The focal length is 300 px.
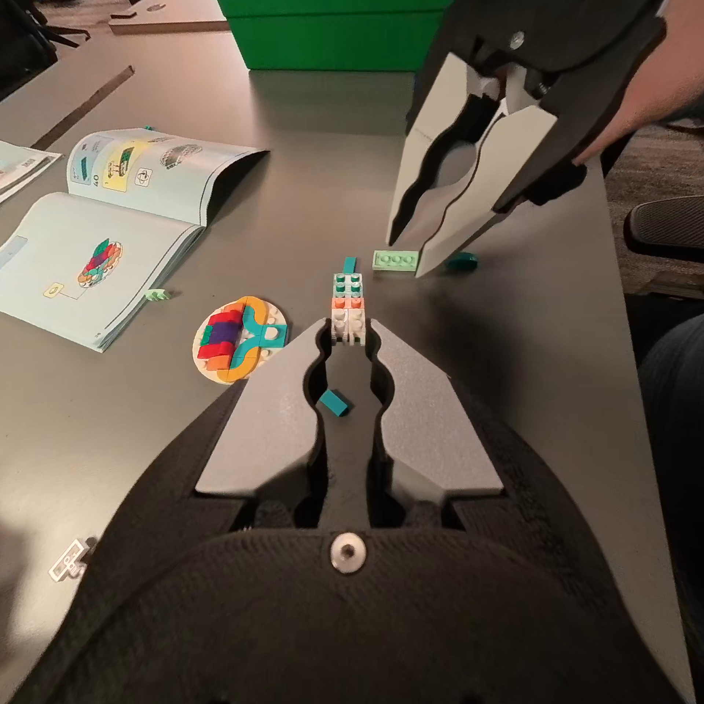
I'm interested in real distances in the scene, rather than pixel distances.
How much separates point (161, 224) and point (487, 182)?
254 millimetres

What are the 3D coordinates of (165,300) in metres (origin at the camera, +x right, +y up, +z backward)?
(-0.140, 0.039, -0.222)

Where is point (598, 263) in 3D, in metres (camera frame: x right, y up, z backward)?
(0.166, 0.060, -0.199)

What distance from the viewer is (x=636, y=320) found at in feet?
0.901

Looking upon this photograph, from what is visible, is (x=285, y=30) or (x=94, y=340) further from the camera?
(x=285, y=30)

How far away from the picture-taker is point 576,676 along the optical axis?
38mm

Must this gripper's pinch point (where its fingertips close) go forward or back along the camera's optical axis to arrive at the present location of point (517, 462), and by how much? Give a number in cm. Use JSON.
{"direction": "back", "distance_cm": 8.2}

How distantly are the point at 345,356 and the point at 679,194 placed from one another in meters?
1.683

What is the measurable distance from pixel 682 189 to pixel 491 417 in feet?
5.748

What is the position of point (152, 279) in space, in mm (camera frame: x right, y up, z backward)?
(-153, 56, -227)

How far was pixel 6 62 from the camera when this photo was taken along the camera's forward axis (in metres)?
1.294

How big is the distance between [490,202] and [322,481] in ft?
0.548

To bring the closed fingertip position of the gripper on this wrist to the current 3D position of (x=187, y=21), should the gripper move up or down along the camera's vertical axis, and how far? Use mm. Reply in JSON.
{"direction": "up", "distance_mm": 517}

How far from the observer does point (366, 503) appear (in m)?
0.148

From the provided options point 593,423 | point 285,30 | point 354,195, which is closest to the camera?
point 593,423

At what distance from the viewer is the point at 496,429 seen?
7.8cm

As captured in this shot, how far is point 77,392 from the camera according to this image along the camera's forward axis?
19.3 cm

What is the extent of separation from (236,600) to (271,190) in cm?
29.8

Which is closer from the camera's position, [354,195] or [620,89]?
[620,89]

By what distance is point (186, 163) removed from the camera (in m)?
0.261

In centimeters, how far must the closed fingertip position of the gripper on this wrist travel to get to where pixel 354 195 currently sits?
15.9

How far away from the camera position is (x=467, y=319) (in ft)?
0.622

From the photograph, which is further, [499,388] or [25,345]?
[25,345]

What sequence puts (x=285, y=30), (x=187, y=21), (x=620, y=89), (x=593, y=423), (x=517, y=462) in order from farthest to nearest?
(x=187, y=21) > (x=285, y=30) > (x=593, y=423) > (x=620, y=89) > (x=517, y=462)

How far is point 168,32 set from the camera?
48.8 centimetres

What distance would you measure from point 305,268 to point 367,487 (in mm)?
157

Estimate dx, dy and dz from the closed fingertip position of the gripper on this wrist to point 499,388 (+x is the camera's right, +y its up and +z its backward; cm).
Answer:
(8.3, -3.6, -1.6)
